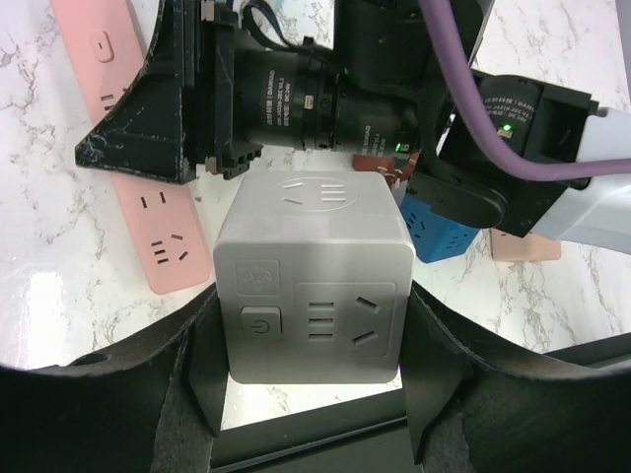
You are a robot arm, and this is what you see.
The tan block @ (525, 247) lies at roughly 42 centimeters from the camera.
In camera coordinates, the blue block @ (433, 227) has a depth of 34 centimeters.
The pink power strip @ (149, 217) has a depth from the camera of 26 centimeters.
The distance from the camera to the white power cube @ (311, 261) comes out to 11 centimeters.
